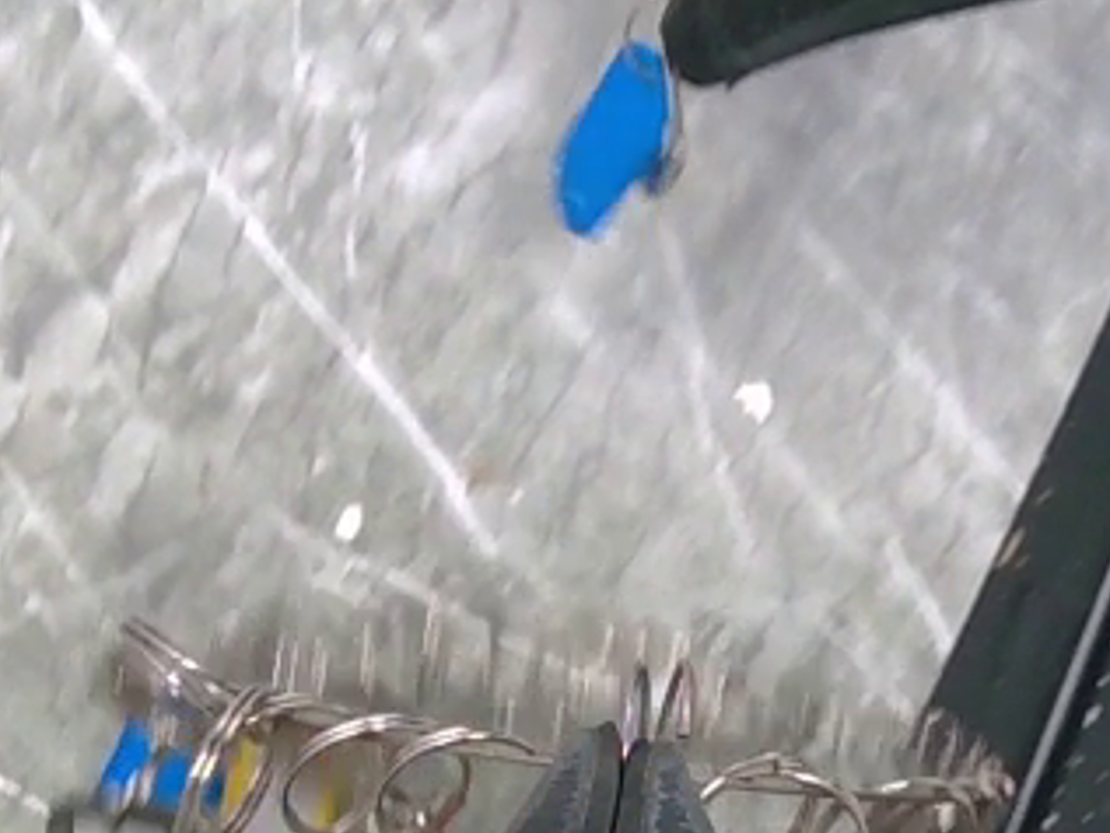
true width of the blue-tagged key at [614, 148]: 1.9 cm
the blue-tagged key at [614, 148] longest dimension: 3.3 cm
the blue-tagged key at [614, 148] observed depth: 25.1 cm
